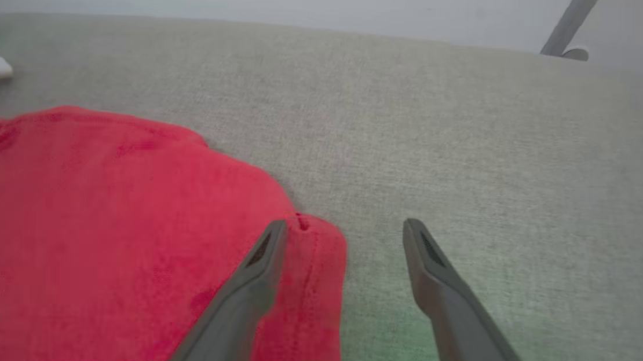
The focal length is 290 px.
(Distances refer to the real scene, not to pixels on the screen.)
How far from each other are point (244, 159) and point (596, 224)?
20.6 centimetres

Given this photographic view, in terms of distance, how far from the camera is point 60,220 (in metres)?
0.148

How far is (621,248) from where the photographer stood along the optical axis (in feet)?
0.457

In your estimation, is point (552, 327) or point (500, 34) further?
point (500, 34)

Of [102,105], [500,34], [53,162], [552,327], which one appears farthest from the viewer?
[500,34]

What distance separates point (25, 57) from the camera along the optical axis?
0.256 metres

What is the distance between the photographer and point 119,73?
0.232 meters

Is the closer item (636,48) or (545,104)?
(545,104)

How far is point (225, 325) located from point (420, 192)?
12.4 cm

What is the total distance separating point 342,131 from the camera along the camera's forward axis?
7.36 inches

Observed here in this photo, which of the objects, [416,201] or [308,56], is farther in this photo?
[308,56]

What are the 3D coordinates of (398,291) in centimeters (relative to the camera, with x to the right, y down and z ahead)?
(3.6, 5.2, 13.3)

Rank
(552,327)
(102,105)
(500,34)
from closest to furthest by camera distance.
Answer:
(552,327) → (102,105) → (500,34)

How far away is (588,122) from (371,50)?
0.569 ft

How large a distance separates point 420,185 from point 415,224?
0.226ft

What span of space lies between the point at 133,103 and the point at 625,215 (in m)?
0.324

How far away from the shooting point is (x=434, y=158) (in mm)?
172

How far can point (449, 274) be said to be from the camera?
0.078m

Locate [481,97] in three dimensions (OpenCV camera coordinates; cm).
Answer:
(11.8, -6.2, 20.4)

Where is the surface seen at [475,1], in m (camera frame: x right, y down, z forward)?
(0.210, -0.245, 0.369)

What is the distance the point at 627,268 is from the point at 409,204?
4.59 inches

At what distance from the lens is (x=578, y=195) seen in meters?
0.157

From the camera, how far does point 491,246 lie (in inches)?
5.57
